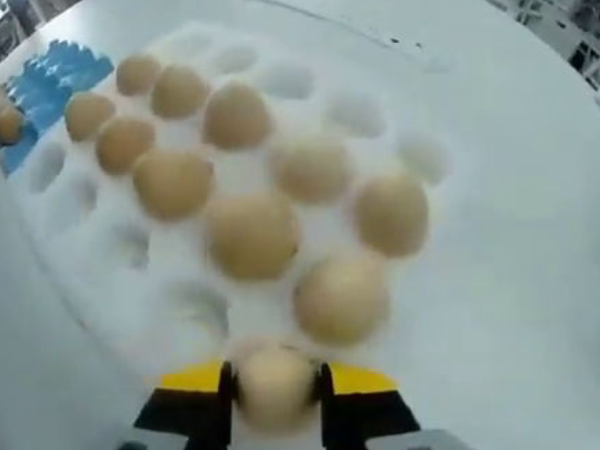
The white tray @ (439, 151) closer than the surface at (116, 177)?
no
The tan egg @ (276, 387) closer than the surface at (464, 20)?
yes
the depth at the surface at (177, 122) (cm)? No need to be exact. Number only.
17
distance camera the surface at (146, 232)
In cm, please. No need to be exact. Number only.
14
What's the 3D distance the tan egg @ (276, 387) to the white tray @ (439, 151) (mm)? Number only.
168
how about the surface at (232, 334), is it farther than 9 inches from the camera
no
